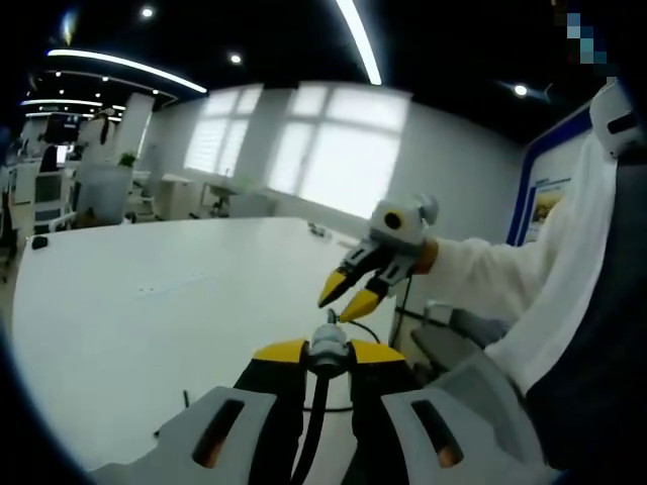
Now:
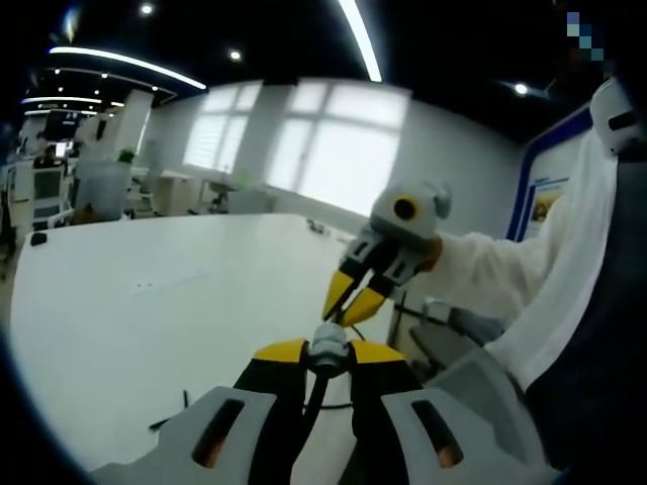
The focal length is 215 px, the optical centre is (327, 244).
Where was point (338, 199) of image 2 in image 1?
[339, 202]
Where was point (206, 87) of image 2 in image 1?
[207, 91]
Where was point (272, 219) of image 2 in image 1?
[273, 223]
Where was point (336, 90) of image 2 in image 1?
[336, 93]
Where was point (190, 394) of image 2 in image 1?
[191, 394]
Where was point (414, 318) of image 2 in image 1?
[416, 321]
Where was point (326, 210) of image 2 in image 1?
[327, 213]
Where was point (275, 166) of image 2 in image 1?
[276, 169]
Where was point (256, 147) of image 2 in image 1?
[257, 150]
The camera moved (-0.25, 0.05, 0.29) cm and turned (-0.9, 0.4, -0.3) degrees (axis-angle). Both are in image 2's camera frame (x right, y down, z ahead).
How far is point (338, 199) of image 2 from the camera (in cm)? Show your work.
In image 1: (339, 202)
Lens distortion: small
With the camera's turn undone = (339, 202) rotated by (0.9, -0.4, 0.3) degrees = (338, 199)
Disparity in x = 338 - 338 = 0 px, too small to triangulate
Estimated depth: about 252.5 cm
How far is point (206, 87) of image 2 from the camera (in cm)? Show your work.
In image 1: (207, 91)
Lens distortion: too large to triangulate
Estimated depth: about 282.9 cm
